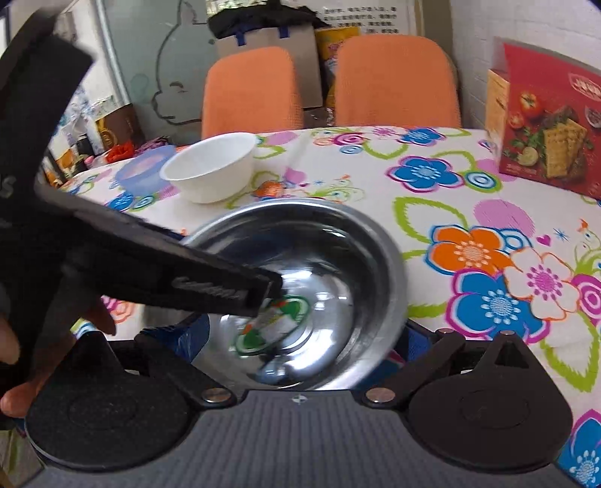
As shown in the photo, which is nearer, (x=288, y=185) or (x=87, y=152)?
(x=288, y=185)

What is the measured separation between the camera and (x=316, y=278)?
0.561 feet

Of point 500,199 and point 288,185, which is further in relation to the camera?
point 288,185

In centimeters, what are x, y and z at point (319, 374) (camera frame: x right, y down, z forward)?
(0.9, 6.3, 12.7)

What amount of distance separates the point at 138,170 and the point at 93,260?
370mm

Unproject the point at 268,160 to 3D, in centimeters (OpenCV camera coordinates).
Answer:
(-4.2, -11.3, 35.9)

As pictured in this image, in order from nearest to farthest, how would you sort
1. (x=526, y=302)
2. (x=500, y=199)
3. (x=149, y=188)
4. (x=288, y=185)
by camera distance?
1. (x=526, y=302)
2. (x=500, y=199)
3. (x=288, y=185)
4. (x=149, y=188)

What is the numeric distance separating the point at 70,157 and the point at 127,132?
637mm

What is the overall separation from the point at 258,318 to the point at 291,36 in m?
1.119

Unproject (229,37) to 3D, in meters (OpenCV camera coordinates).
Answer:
(-0.296, -0.865, 0.904)

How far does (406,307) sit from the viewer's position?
0.109m

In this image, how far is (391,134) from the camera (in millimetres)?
366

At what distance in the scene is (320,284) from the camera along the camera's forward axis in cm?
16.8

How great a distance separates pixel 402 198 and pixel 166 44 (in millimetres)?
1620

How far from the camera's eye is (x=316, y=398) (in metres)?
0.055

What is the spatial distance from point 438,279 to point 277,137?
1.109 ft

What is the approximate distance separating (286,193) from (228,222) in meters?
0.110

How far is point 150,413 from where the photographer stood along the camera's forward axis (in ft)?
0.144

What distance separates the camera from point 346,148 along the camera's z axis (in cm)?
35.0

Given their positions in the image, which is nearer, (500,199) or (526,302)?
(526,302)

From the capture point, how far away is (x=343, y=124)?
2.511 feet

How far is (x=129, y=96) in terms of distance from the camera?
54.30 inches

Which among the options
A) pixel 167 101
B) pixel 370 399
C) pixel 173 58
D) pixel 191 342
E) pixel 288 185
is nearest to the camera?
pixel 370 399
